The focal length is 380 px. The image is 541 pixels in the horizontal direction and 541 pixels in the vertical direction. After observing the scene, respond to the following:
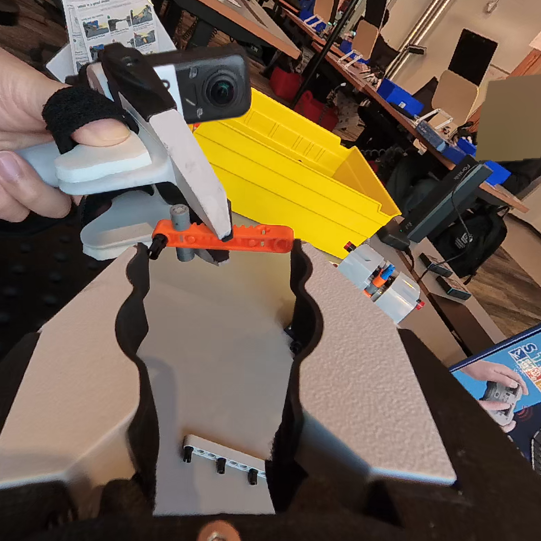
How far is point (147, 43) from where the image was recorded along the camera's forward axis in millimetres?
1392

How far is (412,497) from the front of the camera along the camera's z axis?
0.203 feet

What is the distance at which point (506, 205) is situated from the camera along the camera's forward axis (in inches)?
98.23

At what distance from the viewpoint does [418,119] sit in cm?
270.1

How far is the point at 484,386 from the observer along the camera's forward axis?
429mm

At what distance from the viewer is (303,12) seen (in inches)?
179.21

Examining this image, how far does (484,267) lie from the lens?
13.205 feet

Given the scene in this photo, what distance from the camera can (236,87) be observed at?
10.11 inches

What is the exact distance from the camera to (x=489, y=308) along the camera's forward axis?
321.5 cm
